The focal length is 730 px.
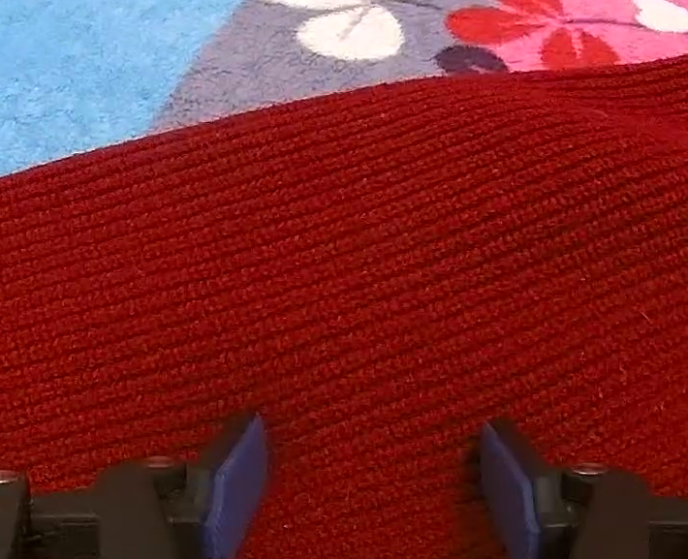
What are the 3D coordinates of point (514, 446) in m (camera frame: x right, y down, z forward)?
(0.030, 0.030, 0.123)

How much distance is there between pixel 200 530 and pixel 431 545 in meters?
0.061

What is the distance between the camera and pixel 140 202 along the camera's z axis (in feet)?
0.571

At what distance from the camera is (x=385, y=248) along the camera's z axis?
0.166m

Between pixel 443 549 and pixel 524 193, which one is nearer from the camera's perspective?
pixel 443 549

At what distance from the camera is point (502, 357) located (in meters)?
0.157

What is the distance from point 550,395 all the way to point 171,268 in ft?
0.299

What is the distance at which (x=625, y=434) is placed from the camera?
0.493ft

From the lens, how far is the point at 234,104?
232 millimetres

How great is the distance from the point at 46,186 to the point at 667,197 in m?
0.163

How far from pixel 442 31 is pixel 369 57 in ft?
0.111

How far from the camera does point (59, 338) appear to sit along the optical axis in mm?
157

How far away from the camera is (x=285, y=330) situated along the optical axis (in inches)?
6.24

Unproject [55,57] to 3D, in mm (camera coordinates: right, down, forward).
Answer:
(-108, -81, 244)

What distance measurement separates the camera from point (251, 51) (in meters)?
0.248

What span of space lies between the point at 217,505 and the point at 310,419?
0.160 ft

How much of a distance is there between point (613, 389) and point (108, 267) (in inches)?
4.78

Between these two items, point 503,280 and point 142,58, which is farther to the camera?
point 142,58

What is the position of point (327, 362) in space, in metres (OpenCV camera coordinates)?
(-0.004, 0.018, 0.155)

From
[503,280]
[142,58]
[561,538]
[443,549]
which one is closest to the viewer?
[561,538]

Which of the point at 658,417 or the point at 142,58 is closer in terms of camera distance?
the point at 658,417

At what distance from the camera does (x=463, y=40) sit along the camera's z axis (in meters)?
0.259

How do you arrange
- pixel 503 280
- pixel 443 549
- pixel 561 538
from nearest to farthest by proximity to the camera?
pixel 561 538 → pixel 443 549 → pixel 503 280
